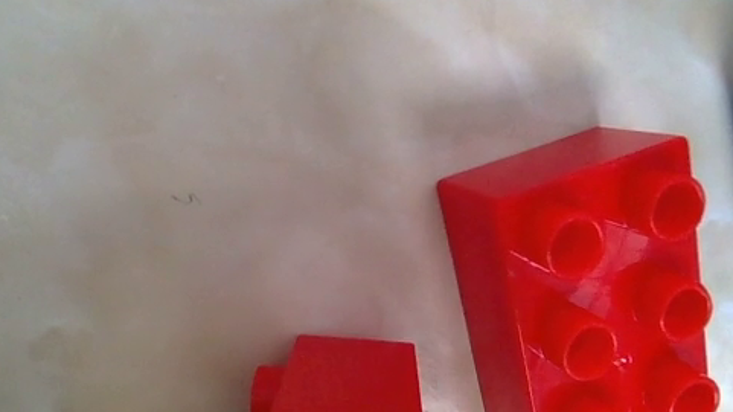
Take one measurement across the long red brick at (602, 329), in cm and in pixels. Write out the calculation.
Actual span ≈ 3.6 cm
Opposite edges: (474, 356), (712, 306)
Apparent span = √((712 − 474)² + (356 − 306)²) = 243 px
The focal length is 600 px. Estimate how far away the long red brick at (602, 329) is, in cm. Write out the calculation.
Distance from the camera = focal length × actual span ÷ apparent span = 600 × 3.6 ÷ 243 = 8.9 cm
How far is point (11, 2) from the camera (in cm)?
7.8
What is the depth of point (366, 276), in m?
0.10
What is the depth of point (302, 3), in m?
0.09
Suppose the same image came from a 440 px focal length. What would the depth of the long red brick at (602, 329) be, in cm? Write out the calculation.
Distance from the camera = focal length × actual span ÷ apparent span = 440 × 3.6 ÷ 243 = 6.5 cm
